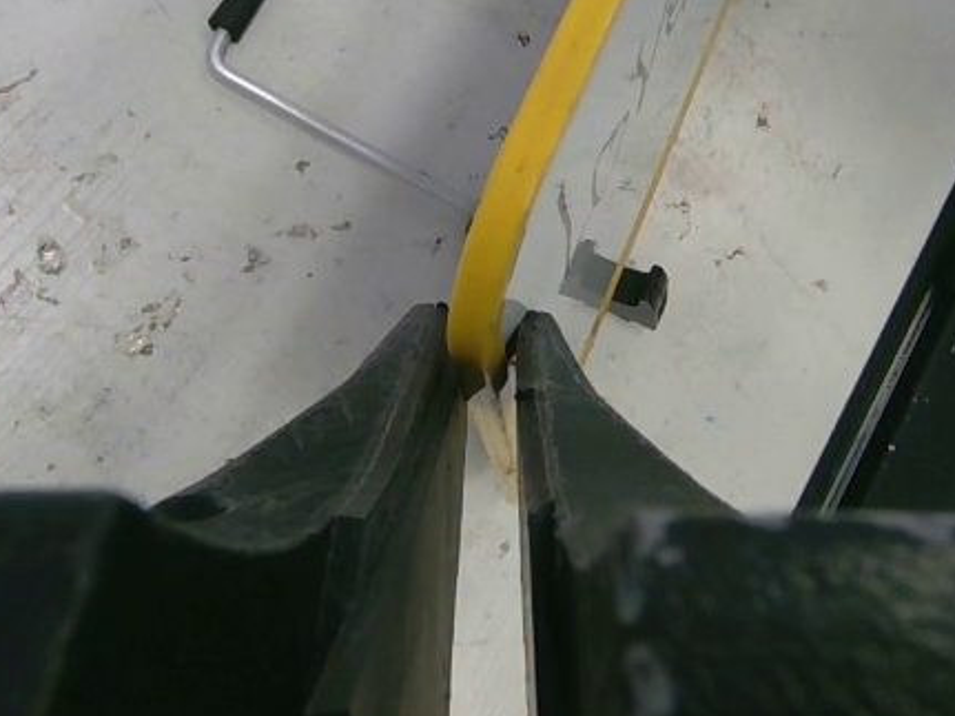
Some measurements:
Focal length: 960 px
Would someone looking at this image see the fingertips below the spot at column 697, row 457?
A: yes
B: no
B

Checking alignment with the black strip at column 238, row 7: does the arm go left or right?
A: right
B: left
B

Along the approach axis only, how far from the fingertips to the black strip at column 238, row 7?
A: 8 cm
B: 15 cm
B

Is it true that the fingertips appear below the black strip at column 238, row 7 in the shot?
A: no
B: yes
B

